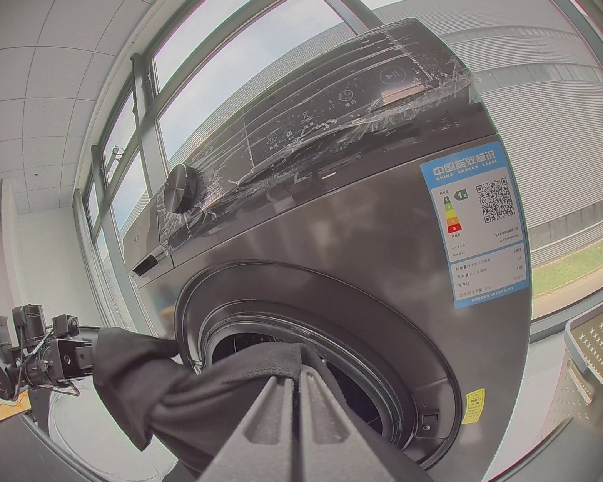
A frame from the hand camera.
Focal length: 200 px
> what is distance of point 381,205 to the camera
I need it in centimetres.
14
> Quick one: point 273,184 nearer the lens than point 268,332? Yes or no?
yes
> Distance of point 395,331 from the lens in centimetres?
15
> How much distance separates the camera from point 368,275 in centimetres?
15
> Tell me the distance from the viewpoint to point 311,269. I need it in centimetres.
17
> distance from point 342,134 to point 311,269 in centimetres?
11
